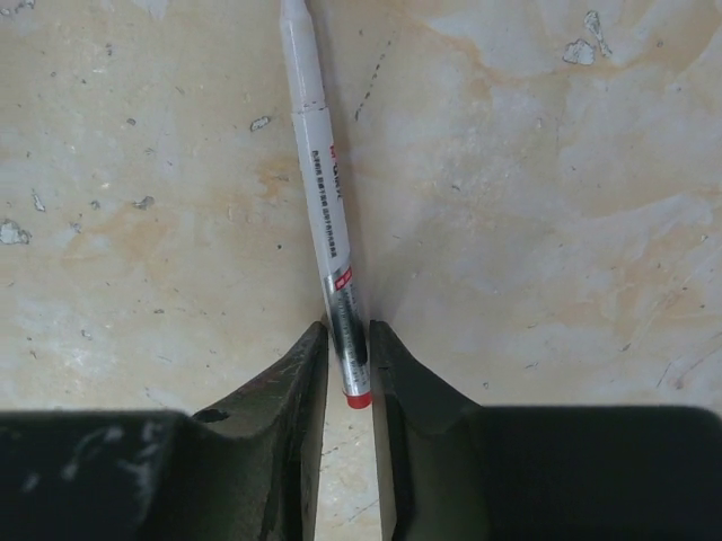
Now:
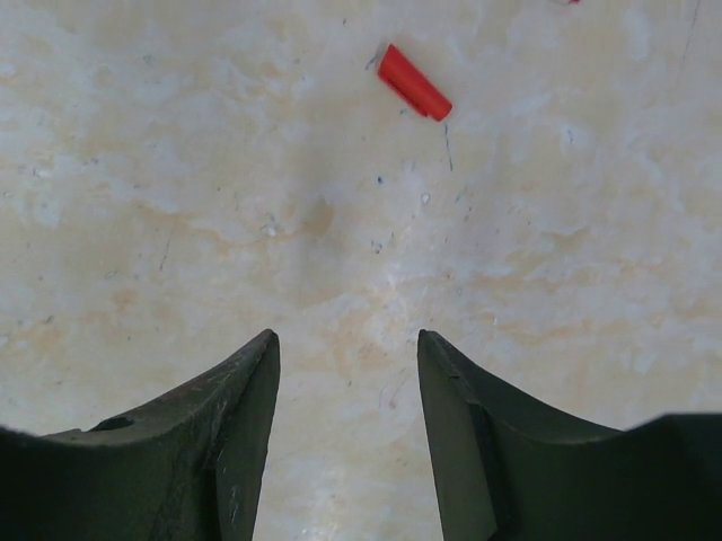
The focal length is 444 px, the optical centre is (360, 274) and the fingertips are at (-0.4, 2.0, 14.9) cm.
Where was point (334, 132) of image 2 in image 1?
out of view
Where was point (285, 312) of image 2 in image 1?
[560, 221]
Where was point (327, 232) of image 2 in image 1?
[691, 70]
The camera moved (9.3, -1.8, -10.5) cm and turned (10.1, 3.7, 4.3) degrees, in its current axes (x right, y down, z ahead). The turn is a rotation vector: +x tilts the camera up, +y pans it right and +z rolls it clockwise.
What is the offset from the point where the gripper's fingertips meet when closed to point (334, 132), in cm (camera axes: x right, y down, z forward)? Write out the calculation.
In image 1: out of view, so can't triangulate
Depth ≈ 22.0 cm
Right of the camera = (x - centre x) * depth / focal length = (334 - 360) * 22.0 / 444 = -1.3 cm
Down from the camera = (y - centre y) * depth / focal length = (132 - 274) * 22.0 / 444 = -7.0 cm
From the fingertips = (right, down, depth) - fingertips = (-1.3, -7.0, 22.0) - (-0.4, 2.0, 14.9) = (-0.9, -9.0, 7.1) cm
Would the fingertips close on that exact spot? no
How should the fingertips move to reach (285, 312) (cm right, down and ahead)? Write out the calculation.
In image 1: (560, 221)
Lens distortion: small
With the camera's turn undone = (560, 221) rotated by (-10.1, -3.7, -4.3) degrees = (524, 287)
Parallax in x = 524 - 285 = 239 px
Pixels from centre = 524 - 360 = 164 px
Depth = (focal length * move right - pixels from centre * move ahead) / parallax = (444 * 9.3 - 164 * (-10.5)) / 239 = (4129.2 - (-1722)) / 239 = 5851.2 / 239 = 24.5 cm
Right of the camera = (x - centre x) * depth / focal length = (285 - 360) * 24.5 / 444 = -4.1 cm
Down from the camera = (y - centre y) * depth / focal length = (312 - 274) * 24.5 / 444 = 2.1 cm
From the fingertips = (right, down, depth) - fingertips = (-4.1, 2.1, 24.5) - (-0.4, 2.0, 14.9) = (-3.7, 0.1, 9.6) cm
Would the fingertips close on that exact spot? no
